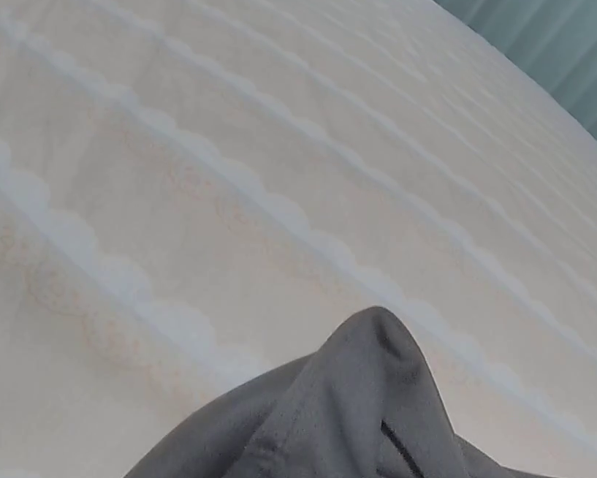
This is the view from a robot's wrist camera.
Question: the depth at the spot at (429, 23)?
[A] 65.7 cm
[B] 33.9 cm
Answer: [A]

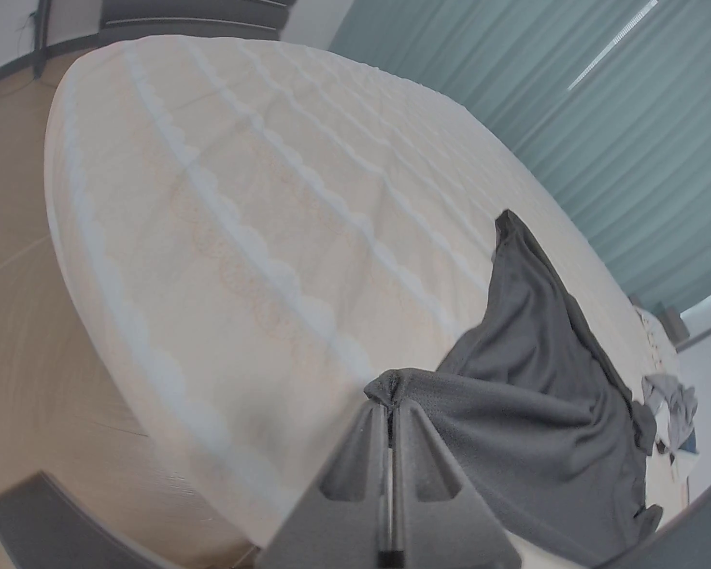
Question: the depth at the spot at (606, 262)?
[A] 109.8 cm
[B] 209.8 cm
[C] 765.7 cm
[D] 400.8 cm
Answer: [A]

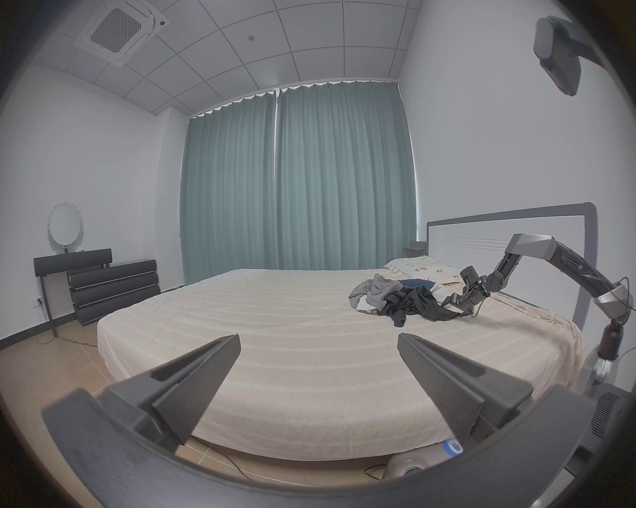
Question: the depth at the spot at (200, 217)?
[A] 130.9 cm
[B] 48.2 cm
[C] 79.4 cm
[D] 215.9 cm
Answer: [D]

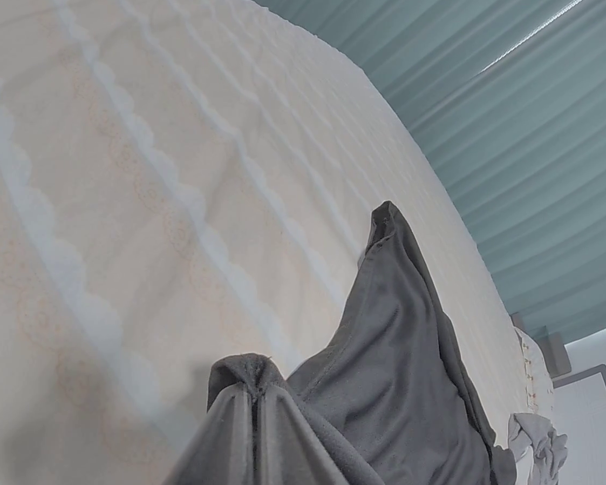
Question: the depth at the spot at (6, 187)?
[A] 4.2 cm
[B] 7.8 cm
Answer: [B]

